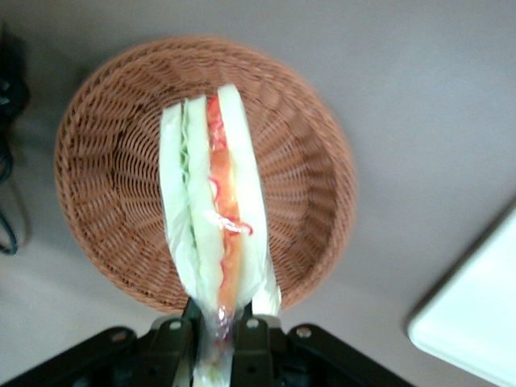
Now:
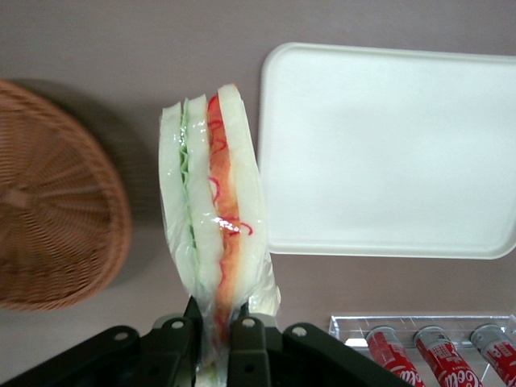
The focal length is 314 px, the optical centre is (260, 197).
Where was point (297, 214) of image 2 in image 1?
[464, 320]
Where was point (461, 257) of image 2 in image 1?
out of view
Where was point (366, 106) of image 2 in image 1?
out of view
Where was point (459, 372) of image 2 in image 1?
out of view
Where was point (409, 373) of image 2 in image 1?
out of view
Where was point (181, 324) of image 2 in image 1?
on the gripper
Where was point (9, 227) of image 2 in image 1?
hidden
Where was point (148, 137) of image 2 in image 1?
[375, 189]
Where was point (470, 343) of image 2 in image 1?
out of view
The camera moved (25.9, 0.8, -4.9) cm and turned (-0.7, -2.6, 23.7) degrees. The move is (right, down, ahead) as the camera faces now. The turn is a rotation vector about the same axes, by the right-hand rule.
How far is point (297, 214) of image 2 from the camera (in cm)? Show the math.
In image 1: (464, 320)
Lens distortion: small
With the camera's turn undone = (464, 320) rotated by (0.7, 2.6, -23.7) degrees = (517, 222)
Parallax in x = 517 − 297 = 220 px
Pixels from centre = 517 − 260 = 257 px
Depth = (focal length × move right − pixels from centre × move ahead) ÷ parallax = (314 × 25.9 − 257 × (-4.9)) ÷ 220 = (8132.6 − (-1259.3)) ÷ 220 = 9391.9 ÷ 220 = 42.7 cm
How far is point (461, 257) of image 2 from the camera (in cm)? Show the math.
In image 1: out of view, so can't triangulate
Depth ≈ 46.3 cm
